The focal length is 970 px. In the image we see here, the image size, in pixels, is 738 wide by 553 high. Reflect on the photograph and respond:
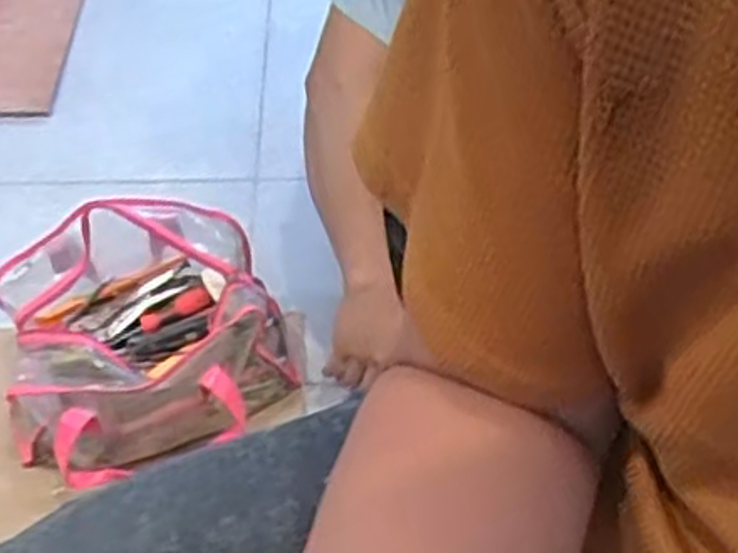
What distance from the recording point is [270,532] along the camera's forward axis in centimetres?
51.0

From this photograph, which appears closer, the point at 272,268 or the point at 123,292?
the point at 123,292

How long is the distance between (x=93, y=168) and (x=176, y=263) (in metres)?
0.347

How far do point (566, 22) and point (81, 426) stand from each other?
91.9 cm

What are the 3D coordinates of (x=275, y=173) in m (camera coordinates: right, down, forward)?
(-0.145, -0.161, 1.514)

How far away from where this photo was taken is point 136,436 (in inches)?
44.76

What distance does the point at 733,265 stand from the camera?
259mm

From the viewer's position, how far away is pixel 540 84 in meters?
0.265

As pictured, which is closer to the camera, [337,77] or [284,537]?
[284,537]

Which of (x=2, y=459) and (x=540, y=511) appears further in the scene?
(x=2, y=459)

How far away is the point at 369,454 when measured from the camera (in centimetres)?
34.3

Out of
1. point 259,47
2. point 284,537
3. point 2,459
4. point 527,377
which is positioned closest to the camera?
point 527,377

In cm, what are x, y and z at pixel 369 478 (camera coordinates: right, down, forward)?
(0.0, 6.9, 33.2)

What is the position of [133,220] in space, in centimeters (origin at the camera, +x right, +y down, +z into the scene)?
(-28.4, -6.8, 117.9)

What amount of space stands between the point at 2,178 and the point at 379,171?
1233 mm

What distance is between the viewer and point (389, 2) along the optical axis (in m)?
1.087

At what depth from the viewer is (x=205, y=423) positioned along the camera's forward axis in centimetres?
116.1

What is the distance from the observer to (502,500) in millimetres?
315

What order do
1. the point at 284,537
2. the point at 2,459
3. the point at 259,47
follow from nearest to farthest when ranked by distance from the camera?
1. the point at 284,537
2. the point at 2,459
3. the point at 259,47

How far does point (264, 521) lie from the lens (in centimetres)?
51.3

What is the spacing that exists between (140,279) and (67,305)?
9.3 centimetres

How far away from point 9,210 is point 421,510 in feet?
4.273

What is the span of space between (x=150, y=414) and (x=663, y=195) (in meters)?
0.955
